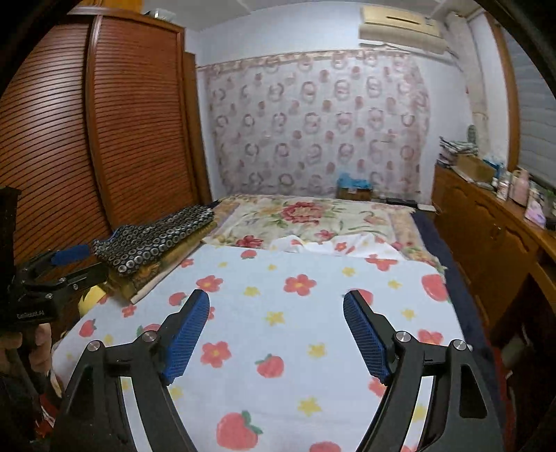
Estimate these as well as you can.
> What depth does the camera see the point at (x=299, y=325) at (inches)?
13.2 in
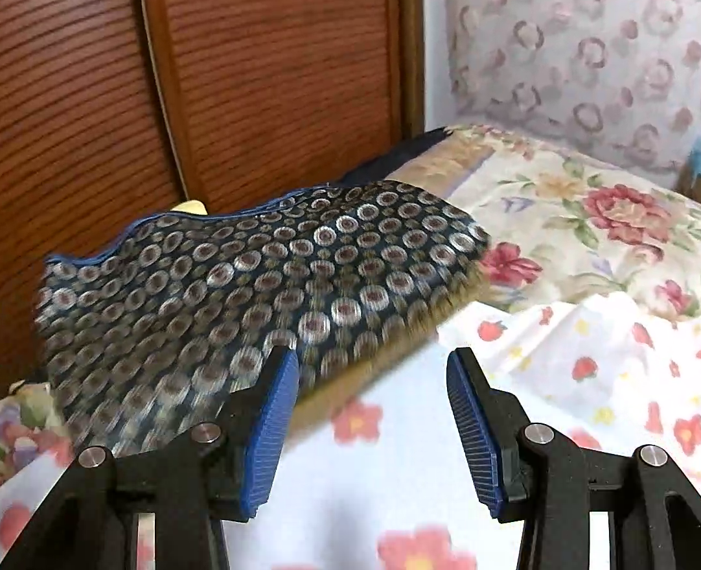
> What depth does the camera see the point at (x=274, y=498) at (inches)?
9.6 in
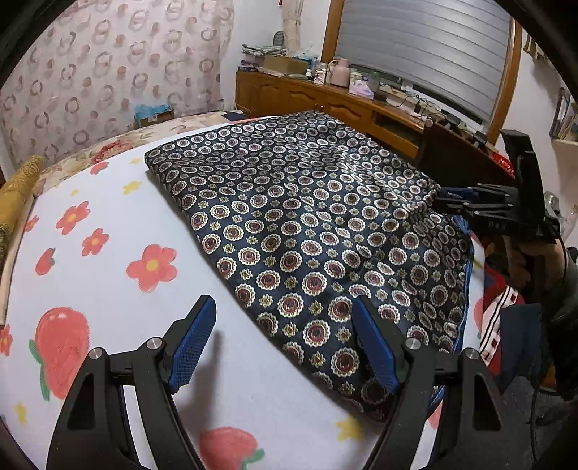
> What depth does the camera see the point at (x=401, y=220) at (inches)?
7.2 in
